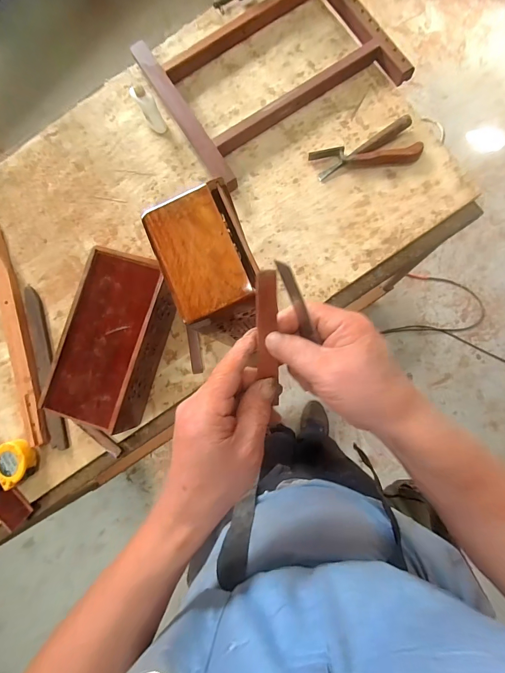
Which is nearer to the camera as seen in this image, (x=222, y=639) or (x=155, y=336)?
(x=222, y=639)

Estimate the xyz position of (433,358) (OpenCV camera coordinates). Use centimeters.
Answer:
(66.5, 8.1, 126.3)

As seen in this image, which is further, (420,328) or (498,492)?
(420,328)

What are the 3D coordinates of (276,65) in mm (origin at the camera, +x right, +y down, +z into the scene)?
(45, -505, 642)

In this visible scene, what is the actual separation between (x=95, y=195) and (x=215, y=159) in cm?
24.2

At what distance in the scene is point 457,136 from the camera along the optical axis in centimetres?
135.6

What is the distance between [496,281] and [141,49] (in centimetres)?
131.4

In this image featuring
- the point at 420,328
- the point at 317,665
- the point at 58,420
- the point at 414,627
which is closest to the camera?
the point at 317,665

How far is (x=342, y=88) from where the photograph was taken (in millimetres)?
619

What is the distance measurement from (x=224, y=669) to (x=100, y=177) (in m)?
0.72

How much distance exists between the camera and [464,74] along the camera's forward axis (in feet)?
4.50

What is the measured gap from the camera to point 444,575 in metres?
0.34

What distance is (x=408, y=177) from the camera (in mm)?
591

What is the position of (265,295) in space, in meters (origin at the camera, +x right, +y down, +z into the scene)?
(0.010, -0.031, 0.259)

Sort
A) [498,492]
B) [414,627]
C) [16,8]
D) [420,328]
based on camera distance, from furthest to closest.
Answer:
1. [16,8]
2. [420,328]
3. [498,492]
4. [414,627]

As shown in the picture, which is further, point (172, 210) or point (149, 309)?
point (149, 309)

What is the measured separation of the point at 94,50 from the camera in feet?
5.55

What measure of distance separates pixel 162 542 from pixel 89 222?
1.913 feet

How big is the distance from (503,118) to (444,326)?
0.86 metres

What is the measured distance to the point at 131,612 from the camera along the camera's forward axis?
24.7 centimetres

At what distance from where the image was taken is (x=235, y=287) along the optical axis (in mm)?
323

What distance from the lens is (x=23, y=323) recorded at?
618mm

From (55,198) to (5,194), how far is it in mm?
109
